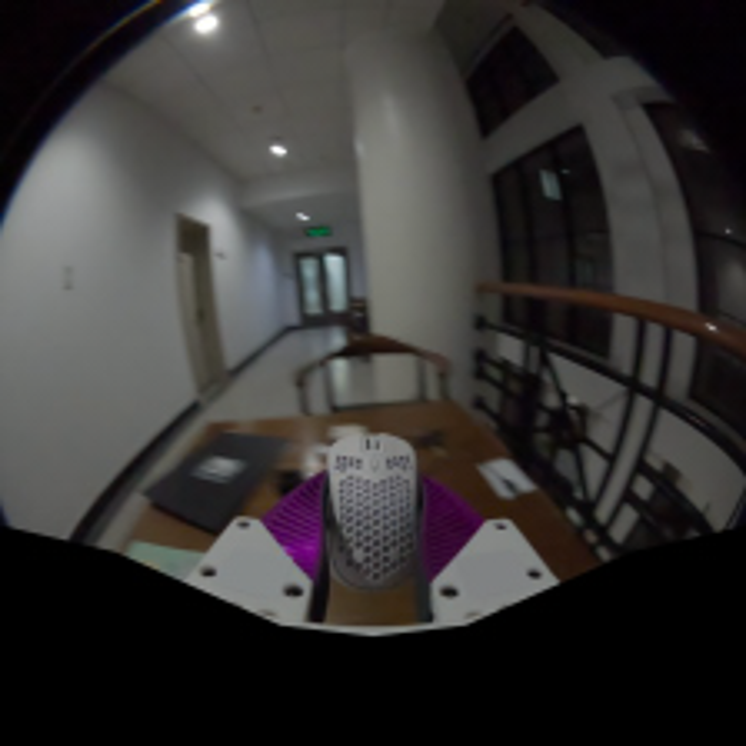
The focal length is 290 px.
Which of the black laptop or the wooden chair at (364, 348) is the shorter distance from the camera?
The black laptop.
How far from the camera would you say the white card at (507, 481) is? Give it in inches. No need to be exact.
Approx. 17in.
